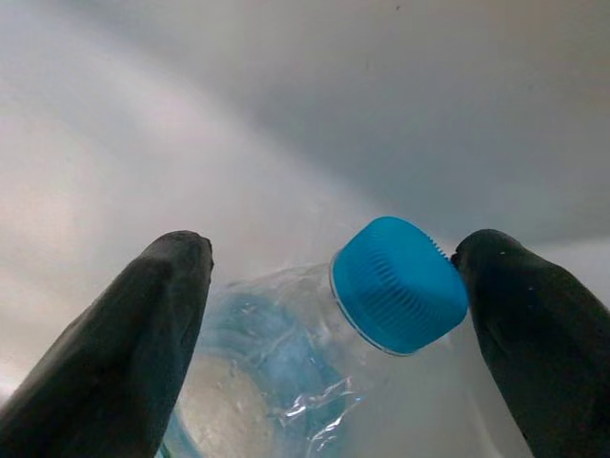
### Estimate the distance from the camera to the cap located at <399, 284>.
7.6 centimeters

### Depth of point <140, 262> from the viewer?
7.3 centimeters

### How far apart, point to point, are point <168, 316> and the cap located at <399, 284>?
4.4 centimeters

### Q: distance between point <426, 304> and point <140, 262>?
5.6 centimeters

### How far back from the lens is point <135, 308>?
6.4 centimeters

